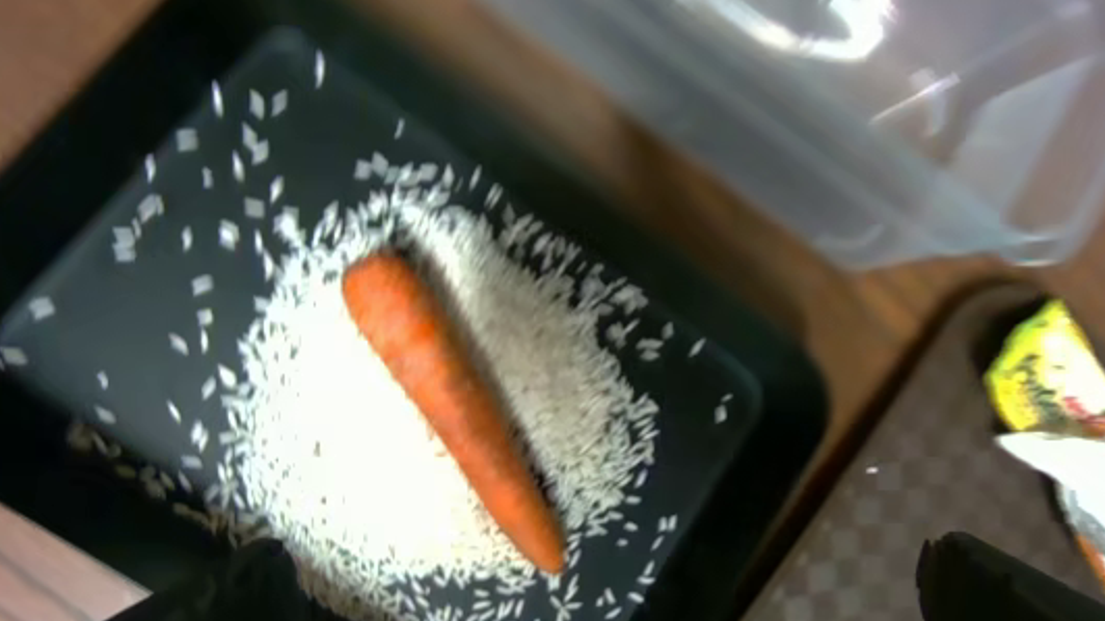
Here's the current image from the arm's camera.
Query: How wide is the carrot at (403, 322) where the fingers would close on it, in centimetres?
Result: About 2.4 cm, judging by the image.
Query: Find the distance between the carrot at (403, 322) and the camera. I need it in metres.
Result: Depth: 0.229 m.
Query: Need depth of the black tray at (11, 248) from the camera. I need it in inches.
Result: 8.5 in.
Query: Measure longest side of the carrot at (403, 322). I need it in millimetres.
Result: Looks like 125 mm.
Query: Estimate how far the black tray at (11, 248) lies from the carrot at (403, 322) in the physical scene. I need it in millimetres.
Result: The distance is about 127 mm.
